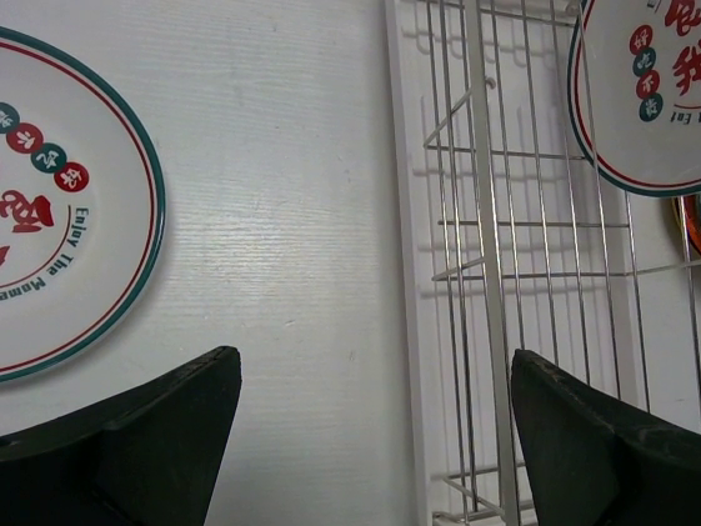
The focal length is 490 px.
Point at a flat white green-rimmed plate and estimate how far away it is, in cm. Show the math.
Position in the image: (63, 211)
Edges: (83, 65), (83, 349)
Size in pixels = 349 - 65 = 284 px
Actual size: about 16.7 cm
Distance from the camera = focal length * actual size / size in pixels = 490 * 16.7 / 284 = 28.8 cm
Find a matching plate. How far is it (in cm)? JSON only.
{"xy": [687, 89], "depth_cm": 30.3}
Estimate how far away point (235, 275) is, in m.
0.325
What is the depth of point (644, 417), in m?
0.090
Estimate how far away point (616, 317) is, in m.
0.418
